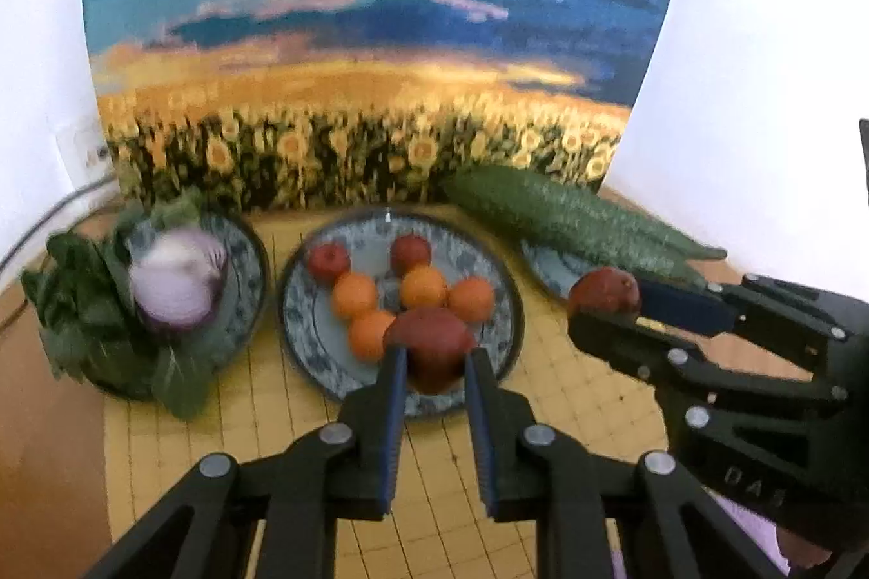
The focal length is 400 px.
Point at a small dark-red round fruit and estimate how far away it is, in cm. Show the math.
Position in the image: (327, 260)
Endpoints: (312, 275), (344, 246)
Apparent span = √((344 - 312)² + (275 - 246)²) = 43 px
Actual span ≈ 3.0 cm
Distance = focal length × actual span / apparent span = 400 × 3.0 / 43 = 27.9 cm
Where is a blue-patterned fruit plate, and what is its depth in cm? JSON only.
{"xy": [316, 339], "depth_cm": 25.5}
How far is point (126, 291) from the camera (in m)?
0.171
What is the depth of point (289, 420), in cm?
22.2
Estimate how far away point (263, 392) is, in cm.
23.0
